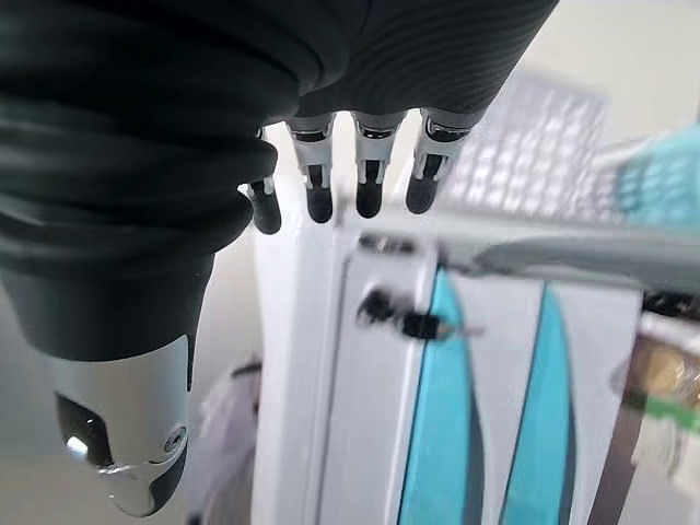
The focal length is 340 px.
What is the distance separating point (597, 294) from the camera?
0.820 ft

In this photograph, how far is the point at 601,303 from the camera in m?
0.25

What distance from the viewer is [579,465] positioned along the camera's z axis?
26.8 centimetres

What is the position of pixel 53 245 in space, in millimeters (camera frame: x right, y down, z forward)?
(-33, -2, 38)

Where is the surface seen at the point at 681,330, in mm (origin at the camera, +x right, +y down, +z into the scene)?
(254, 49, 250)

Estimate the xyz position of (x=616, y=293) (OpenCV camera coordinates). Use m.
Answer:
(0.203, 0.021, 0.250)

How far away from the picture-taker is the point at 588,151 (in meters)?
0.30

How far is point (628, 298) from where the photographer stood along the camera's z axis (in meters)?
0.25

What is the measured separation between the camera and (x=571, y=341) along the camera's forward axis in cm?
25.2

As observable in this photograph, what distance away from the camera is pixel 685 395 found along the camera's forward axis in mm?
256

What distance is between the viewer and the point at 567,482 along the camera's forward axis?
27.1 centimetres

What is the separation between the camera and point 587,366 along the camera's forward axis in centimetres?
25.5
